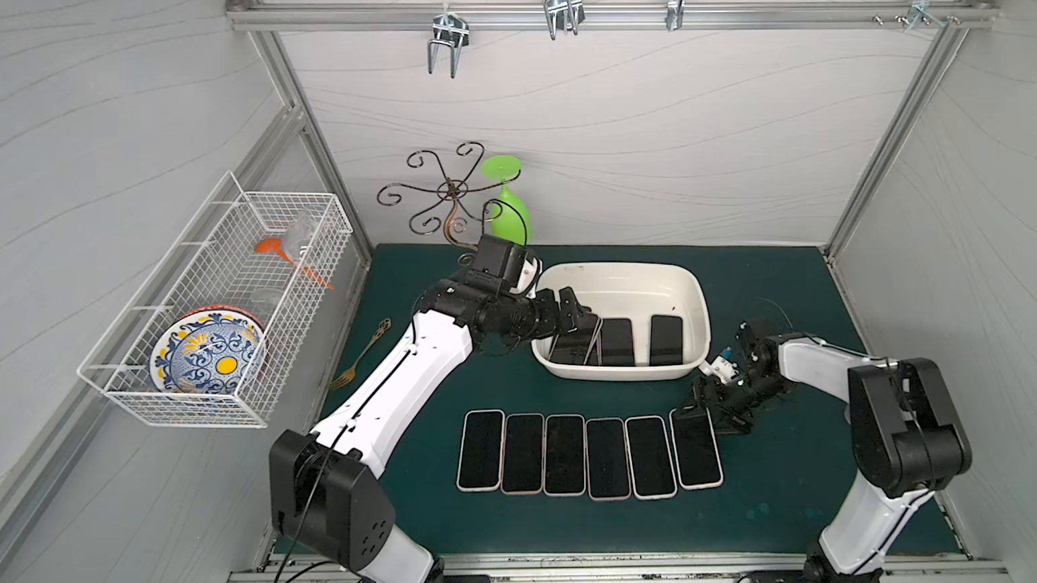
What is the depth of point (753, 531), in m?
0.833
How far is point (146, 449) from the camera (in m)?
0.624
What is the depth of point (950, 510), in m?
0.883
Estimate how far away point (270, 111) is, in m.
0.896
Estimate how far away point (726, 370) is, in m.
0.910
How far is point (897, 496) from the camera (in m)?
0.517
